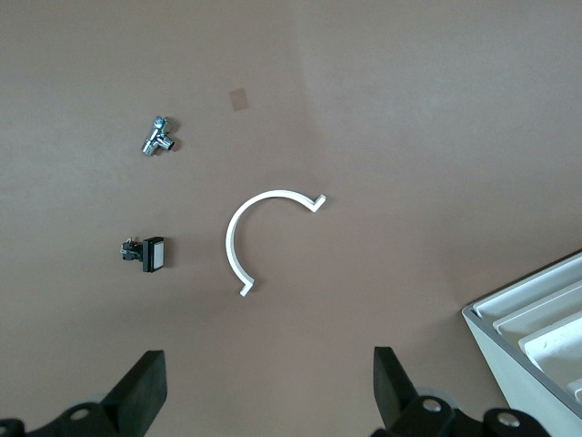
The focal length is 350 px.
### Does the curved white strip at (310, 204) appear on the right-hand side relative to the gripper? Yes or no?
Yes

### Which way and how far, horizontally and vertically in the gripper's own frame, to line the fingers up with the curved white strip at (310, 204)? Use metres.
Aligning the claw with the curved white strip at (310, 204) in gripper coordinates takes 0.034 metres to the right and 0.057 metres up.

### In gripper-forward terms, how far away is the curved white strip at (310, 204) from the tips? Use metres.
For the fingertips to be even with the curved white strip at (310, 204), the arm must advance 0.367 metres.

